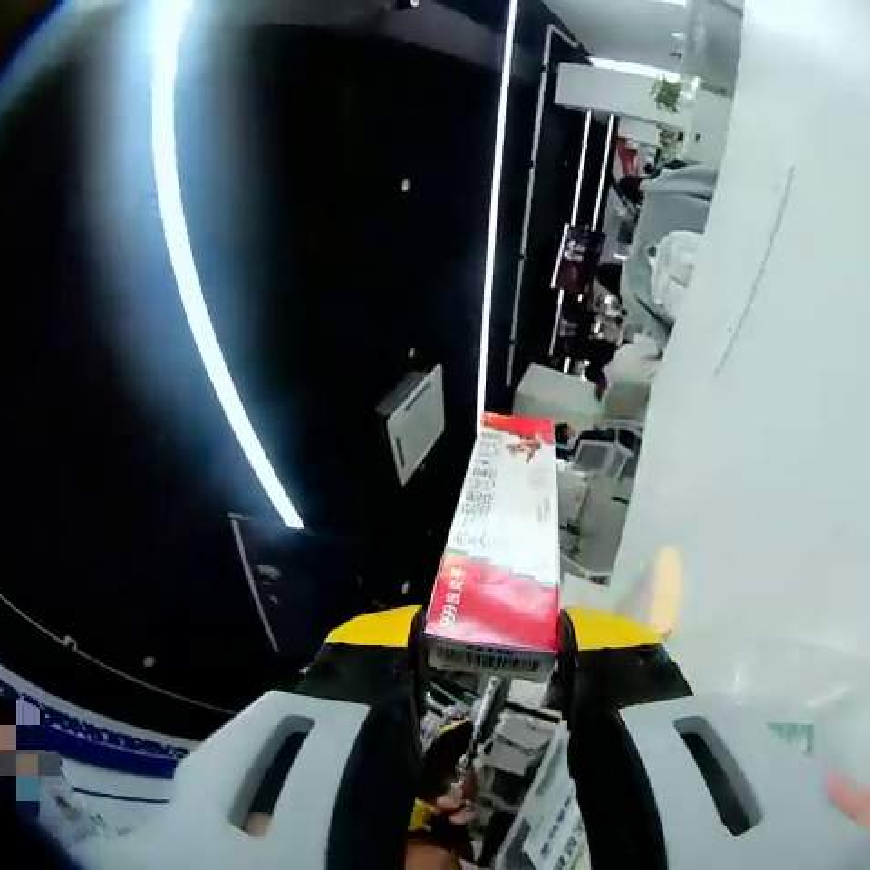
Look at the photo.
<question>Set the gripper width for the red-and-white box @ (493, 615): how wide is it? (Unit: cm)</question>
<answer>Around 3.9 cm.</answer>
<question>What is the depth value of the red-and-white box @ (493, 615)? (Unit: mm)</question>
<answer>Around 107 mm.</answer>
